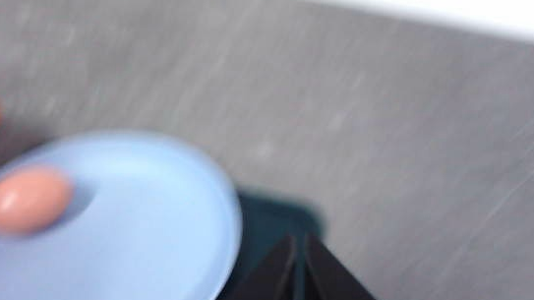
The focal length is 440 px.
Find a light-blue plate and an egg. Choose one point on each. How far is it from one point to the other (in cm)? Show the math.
Light-blue plate: pixel (104, 288), depth ≈ 30.9 cm
Egg: pixel (31, 196), depth ≈ 31.4 cm
Difference across the image ≈ 8.3 cm
Depth difference = 31.4 − 30.9 = 0.5 cm
Total distance = √(difference across the image² + depth difference²) = √(8.3² + 0.5²) = 8.3 cm
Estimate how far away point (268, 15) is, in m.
0.637
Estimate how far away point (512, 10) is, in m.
0.652
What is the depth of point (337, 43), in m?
0.602
